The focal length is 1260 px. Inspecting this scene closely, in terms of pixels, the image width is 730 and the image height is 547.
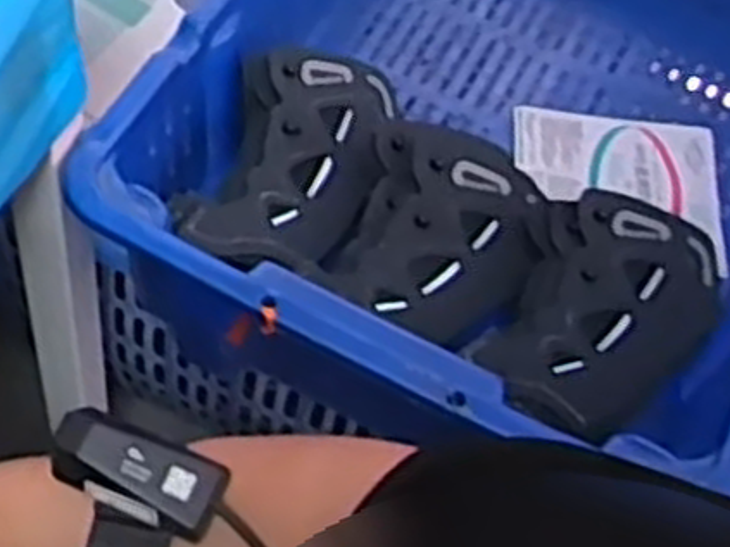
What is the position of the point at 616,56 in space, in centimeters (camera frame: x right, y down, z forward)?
(22.6, -19.7, 115.4)

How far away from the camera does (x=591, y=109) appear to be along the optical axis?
44.16 inches

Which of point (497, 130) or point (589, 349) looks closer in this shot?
point (589, 349)

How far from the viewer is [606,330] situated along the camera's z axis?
2.953 feet

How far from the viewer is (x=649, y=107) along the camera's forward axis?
1.137 m

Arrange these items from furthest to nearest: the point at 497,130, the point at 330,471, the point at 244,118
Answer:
the point at 497,130, the point at 244,118, the point at 330,471

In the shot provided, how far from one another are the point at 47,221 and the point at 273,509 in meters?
0.382

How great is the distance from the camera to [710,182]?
1093 mm

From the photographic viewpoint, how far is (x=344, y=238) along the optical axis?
0.880m

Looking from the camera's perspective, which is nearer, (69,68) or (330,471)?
(330,471)

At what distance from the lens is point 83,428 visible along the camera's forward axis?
51.0 cm

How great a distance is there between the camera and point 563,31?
1.147 m

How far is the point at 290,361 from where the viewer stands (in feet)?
2.683

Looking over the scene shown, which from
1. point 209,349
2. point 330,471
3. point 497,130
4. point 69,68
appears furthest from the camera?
point 497,130

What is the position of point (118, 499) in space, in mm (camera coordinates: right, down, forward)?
(-103, 94, 521)

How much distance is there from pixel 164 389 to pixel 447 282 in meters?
0.358

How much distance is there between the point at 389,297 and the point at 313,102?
161mm

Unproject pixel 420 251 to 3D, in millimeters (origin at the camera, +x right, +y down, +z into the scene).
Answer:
(38, -16, 887)

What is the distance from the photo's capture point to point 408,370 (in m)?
0.730

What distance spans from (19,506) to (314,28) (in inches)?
23.04

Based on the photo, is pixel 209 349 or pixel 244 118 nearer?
pixel 209 349

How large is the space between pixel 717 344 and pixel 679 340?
35mm

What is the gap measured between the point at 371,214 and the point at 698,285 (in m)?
0.248
